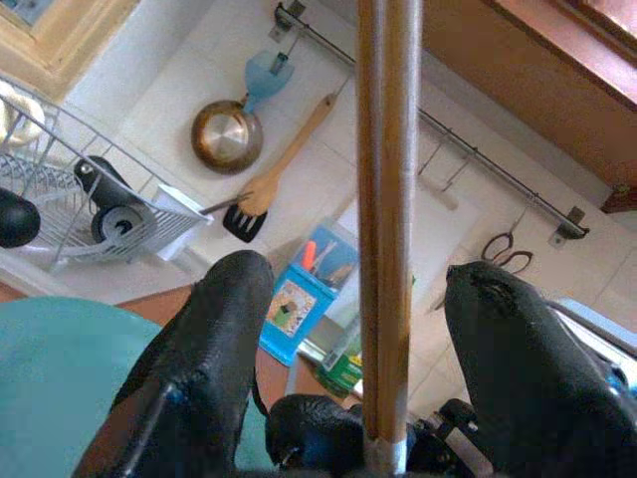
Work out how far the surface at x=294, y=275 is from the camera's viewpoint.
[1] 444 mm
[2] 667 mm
[2] 667 mm

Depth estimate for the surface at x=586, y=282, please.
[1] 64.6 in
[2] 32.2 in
[2] 32.2 in

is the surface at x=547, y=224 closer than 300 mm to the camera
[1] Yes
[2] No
[2] No

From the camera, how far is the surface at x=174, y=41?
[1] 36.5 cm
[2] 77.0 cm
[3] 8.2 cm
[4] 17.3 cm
[2] 77.0 cm

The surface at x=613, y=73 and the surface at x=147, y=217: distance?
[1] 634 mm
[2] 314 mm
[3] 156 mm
[1] 634 mm

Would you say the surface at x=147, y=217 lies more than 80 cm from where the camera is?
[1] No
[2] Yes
[1] No

